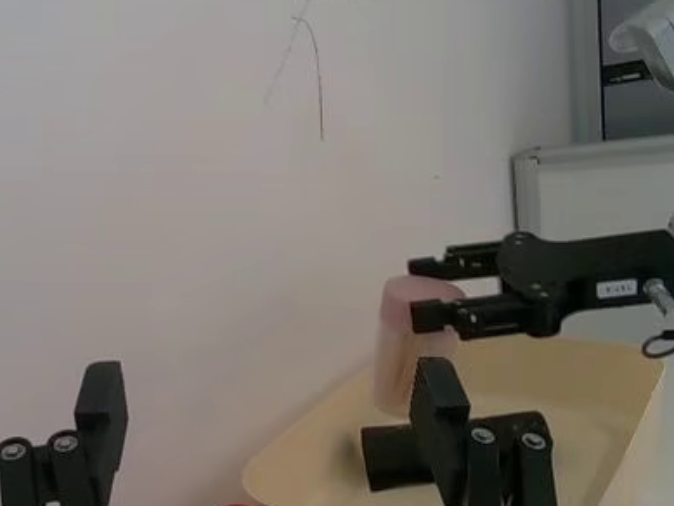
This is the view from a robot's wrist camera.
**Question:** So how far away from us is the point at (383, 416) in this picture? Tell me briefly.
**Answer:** Along the camera's viewing axis, the point at (383, 416) is 674 mm out.

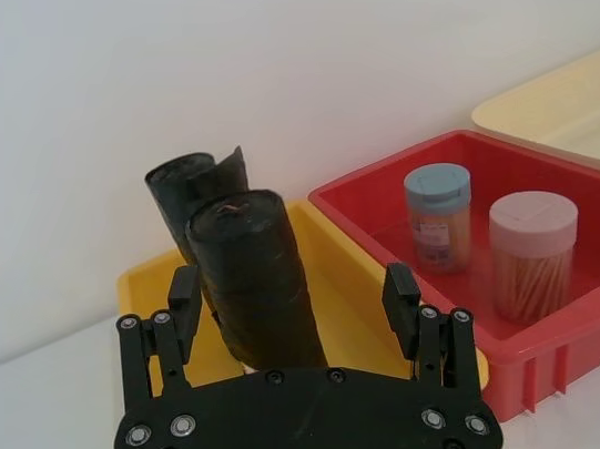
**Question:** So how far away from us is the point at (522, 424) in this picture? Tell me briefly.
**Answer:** Along the camera's viewing axis, the point at (522, 424) is 250 mm out.

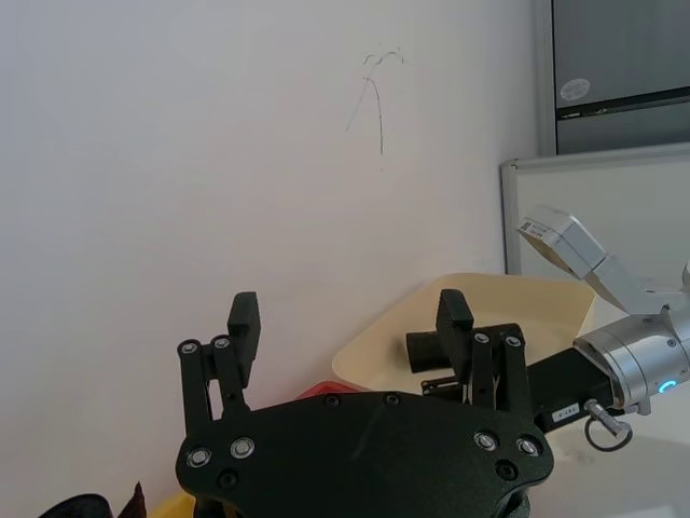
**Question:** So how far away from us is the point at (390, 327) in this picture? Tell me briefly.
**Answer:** Along the camera's viewing axis, the point at (390, 327) is 628 mm out.

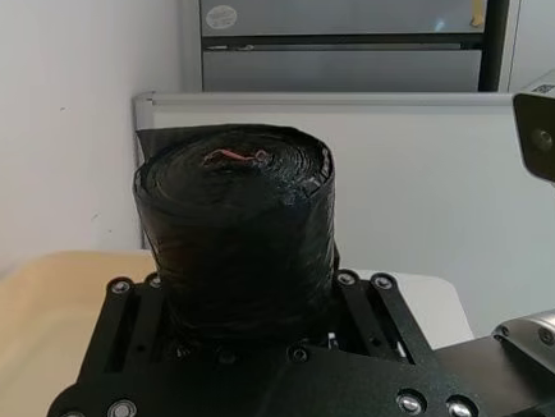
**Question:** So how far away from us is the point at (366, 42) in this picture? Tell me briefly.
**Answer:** Along the camera's viewing axis, the point at (366, 42) is 1106 mm out.

